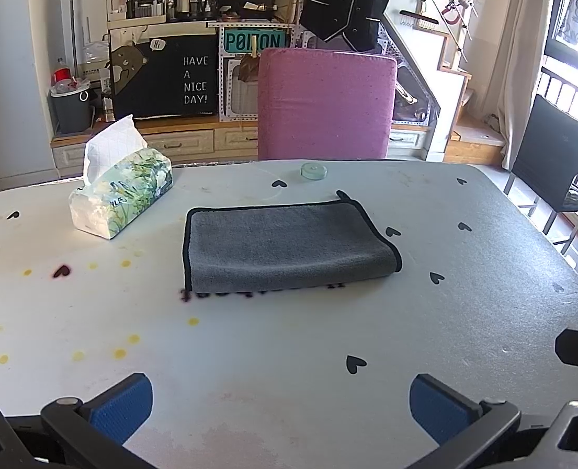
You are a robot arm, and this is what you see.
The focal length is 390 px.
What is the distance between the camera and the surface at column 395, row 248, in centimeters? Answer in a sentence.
The surface at column 395, row 248 has a depth from the camera of 54.2 centimeters.
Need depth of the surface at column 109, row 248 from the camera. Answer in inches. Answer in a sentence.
Looking through the camera, the surface at column 109, row 248 is about 21.1 inches away.
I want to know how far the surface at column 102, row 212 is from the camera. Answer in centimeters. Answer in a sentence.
The surface at column 102, row 212 is at a depth of 52.1 centimeters.
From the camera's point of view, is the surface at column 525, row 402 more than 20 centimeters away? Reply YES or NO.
YES
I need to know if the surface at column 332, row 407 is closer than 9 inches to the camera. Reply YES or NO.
NO
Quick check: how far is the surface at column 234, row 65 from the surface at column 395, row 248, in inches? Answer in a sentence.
The surface at column 395, row 248 lies at a distance from the surface at column 234, row 65 of about 69.2 inches.
